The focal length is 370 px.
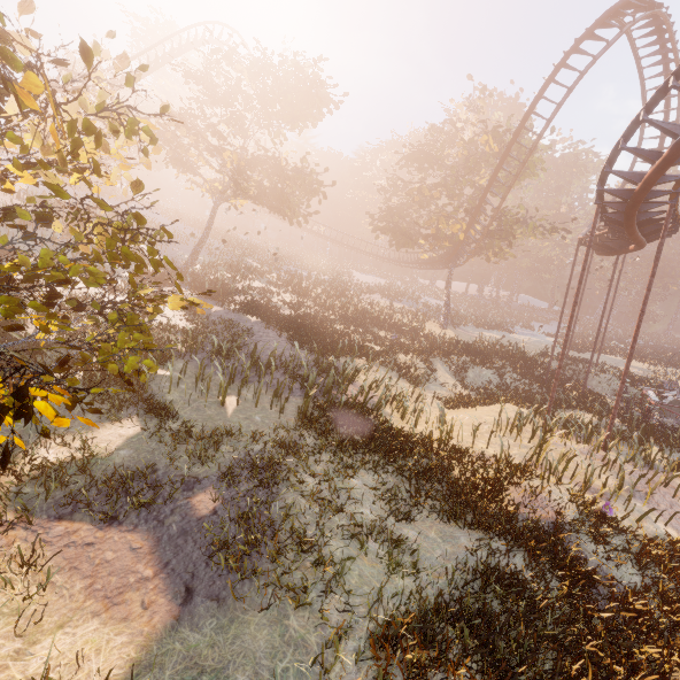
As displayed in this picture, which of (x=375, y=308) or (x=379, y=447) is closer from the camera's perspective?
(x=379, y=447)

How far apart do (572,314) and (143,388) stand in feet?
51.2

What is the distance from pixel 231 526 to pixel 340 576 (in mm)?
1981

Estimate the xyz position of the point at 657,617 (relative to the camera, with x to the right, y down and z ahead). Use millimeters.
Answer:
(6539, 5715, 7864)

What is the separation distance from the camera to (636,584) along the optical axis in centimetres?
791

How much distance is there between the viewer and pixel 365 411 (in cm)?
1260

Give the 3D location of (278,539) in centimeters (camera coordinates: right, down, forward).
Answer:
(-103, 330, 614)

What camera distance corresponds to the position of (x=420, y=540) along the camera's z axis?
23.5 ft

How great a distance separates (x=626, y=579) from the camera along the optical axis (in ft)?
27.9

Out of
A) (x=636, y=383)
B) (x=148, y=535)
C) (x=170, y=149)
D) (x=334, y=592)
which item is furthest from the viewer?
(x=636, y=383)

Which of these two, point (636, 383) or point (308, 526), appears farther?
point (636, 383)

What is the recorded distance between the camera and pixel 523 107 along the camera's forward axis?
71280mm

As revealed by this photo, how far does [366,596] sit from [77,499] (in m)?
5.02

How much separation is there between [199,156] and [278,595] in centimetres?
2366

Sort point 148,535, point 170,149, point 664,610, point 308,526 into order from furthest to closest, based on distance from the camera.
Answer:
point 170,149 → point 664,610 → point 308,526 → point 148,535

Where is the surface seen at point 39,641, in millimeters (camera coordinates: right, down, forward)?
(-3363, 3369, 4109)

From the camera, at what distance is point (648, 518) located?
413 inches

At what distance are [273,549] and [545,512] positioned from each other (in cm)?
698

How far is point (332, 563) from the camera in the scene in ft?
19.8

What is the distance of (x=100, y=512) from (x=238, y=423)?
160 inches

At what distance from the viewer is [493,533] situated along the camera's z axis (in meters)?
8.20

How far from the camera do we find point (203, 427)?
9015mm

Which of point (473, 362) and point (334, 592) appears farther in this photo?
point (473, 362)
